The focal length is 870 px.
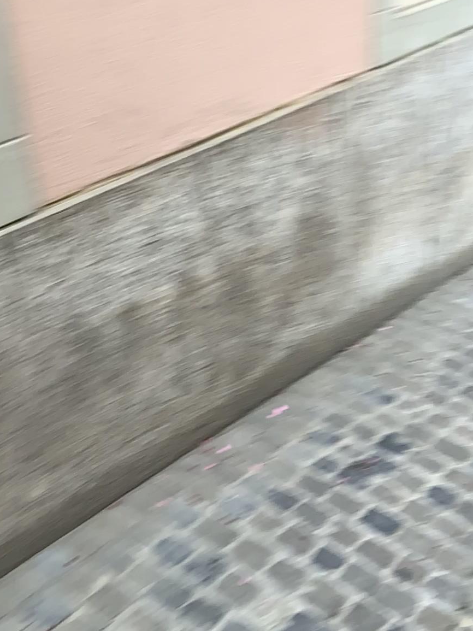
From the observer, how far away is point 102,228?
82.4 inches

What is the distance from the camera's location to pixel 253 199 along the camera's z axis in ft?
8.36

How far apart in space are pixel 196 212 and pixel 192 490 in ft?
2.49

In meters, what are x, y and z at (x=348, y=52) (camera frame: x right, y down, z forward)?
(0.35, -0.82, 2.64)

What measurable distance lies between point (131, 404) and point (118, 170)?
644 mm

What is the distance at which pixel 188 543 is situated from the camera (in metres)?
2.23

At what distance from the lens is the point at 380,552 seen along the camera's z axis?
2216 millimetres

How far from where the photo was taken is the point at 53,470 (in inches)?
85.8

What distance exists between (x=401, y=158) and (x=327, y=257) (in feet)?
1.76

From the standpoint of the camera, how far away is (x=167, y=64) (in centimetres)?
215

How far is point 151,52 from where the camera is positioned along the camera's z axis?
6.87 feet

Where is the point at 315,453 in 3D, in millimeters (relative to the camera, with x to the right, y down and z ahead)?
(231, 400, 2558)

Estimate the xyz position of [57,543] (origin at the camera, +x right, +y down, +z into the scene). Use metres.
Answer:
(-0.45, 0.57, 2.24)

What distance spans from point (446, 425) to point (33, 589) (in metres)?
1.31

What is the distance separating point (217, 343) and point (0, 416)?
0.76 meters

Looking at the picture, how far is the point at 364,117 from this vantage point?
2.89 meters

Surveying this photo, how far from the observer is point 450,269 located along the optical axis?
12.1ft
